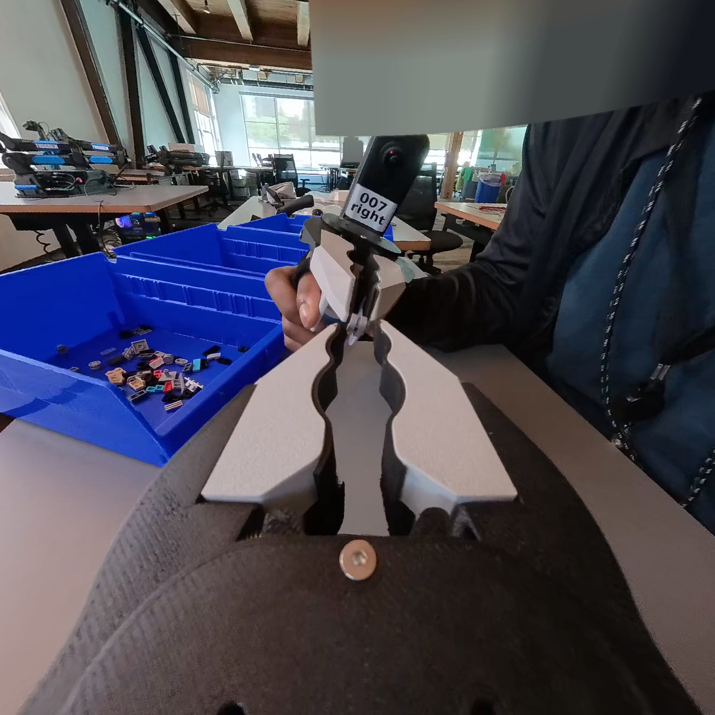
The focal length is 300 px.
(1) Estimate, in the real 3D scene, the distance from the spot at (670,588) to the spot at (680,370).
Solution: approx. 15.4 centimetres
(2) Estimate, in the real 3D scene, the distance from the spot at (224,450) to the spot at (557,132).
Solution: approx. 40.1 centimetres
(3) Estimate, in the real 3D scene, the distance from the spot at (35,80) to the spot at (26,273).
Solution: approx. 491.6 centimetres
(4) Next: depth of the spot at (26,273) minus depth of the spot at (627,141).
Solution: approx. 10.1 centimetres
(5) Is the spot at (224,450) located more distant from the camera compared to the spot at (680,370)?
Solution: no
